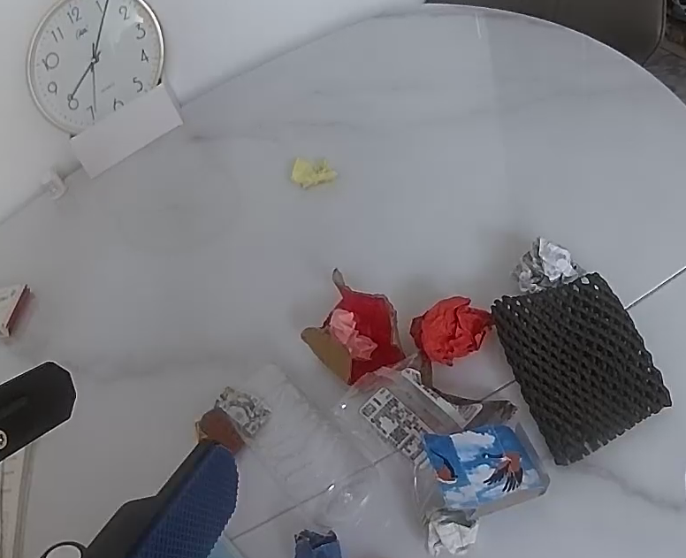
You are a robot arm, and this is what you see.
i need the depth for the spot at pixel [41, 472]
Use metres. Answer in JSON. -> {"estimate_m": 0.498}
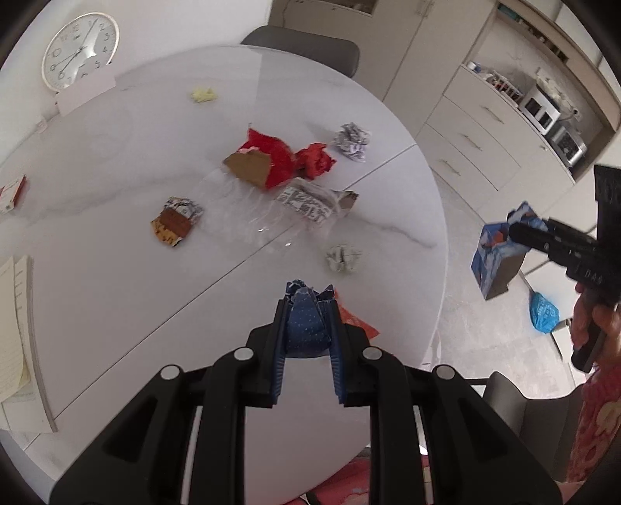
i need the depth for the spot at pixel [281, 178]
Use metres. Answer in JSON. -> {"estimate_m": 0.303}
